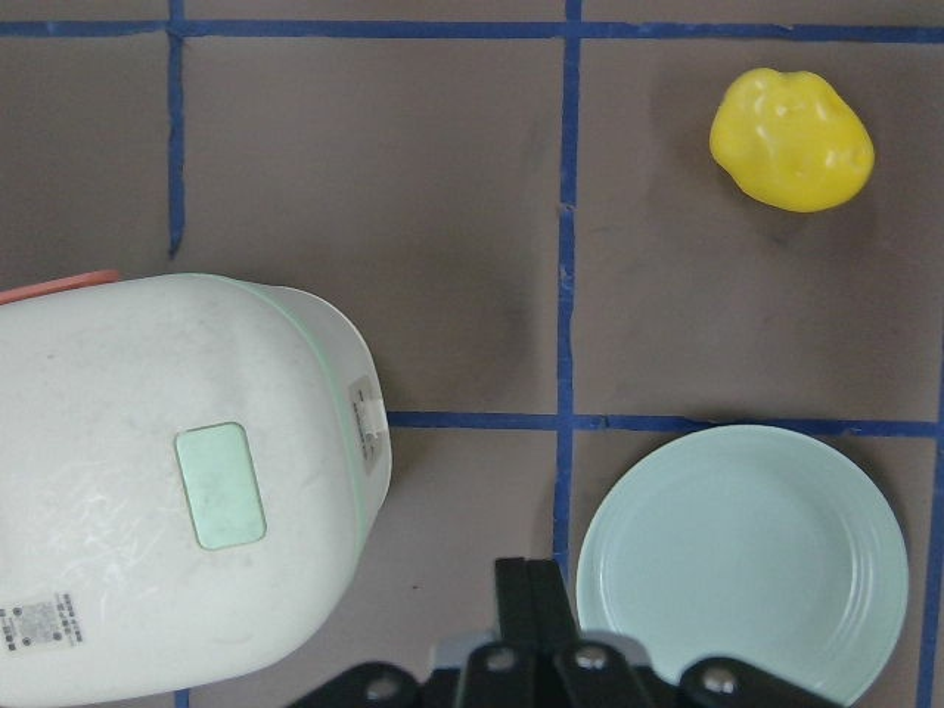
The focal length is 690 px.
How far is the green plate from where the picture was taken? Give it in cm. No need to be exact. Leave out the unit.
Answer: 43
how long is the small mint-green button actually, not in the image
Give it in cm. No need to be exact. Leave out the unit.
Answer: 4
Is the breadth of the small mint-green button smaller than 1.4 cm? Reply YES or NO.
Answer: NO
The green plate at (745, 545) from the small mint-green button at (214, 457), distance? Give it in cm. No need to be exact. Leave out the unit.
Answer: 33
